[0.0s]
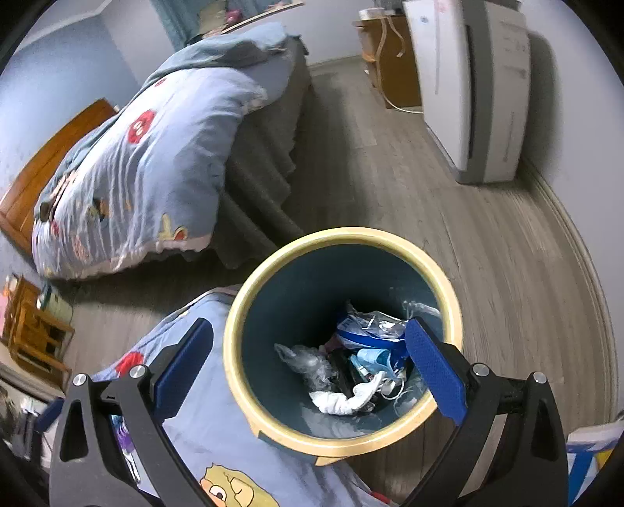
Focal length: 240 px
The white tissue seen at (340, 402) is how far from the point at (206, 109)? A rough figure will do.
Looks like 19in.
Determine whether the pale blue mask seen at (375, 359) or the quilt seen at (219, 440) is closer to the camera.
Going with the quilt.
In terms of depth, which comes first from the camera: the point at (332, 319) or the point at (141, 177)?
The point at (141, 177).
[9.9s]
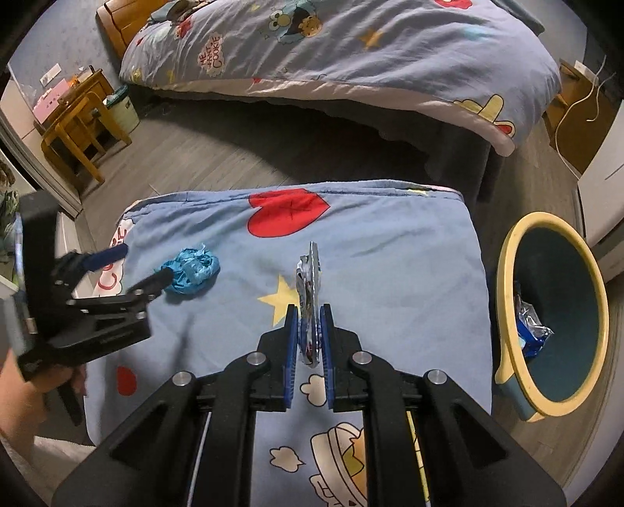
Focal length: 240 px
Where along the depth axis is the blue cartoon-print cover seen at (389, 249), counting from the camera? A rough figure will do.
9in from the camera.
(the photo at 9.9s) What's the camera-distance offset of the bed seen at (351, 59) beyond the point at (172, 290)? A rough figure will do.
Just about 3in.
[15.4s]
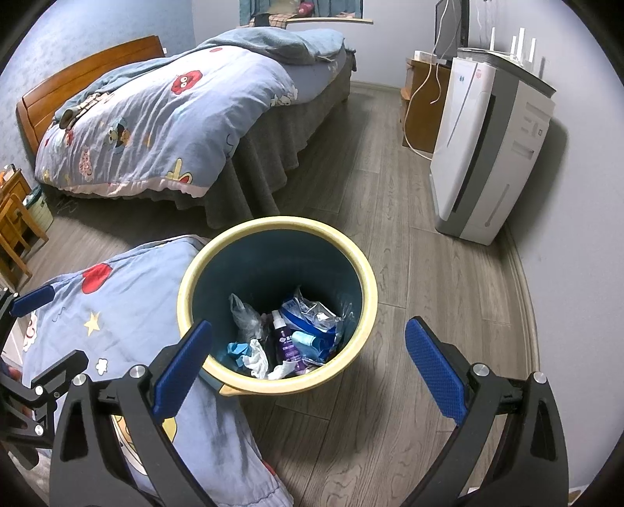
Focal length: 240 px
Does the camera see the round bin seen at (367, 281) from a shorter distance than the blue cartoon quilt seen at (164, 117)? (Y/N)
Y
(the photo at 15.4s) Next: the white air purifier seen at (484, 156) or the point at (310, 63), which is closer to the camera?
the white air purifier seen at (484, 156)
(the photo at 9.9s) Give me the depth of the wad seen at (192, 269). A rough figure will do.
It's roughly 9in from the lens.
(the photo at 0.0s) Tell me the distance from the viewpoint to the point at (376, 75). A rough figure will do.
37in or so.
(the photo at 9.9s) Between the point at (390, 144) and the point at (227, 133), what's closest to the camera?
The point at (390, 144) is closest.
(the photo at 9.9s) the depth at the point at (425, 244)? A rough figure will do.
Its depth is about 9in.
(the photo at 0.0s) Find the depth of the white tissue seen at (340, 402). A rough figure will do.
The camera is 12in from the white tissue seen at (340, 402).
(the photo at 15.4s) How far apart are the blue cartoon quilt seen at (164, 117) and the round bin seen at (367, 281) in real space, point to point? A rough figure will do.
Roughly 20in in a straight line.
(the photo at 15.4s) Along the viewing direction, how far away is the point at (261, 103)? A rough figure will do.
The camera is 14in from the point at (261, 103).
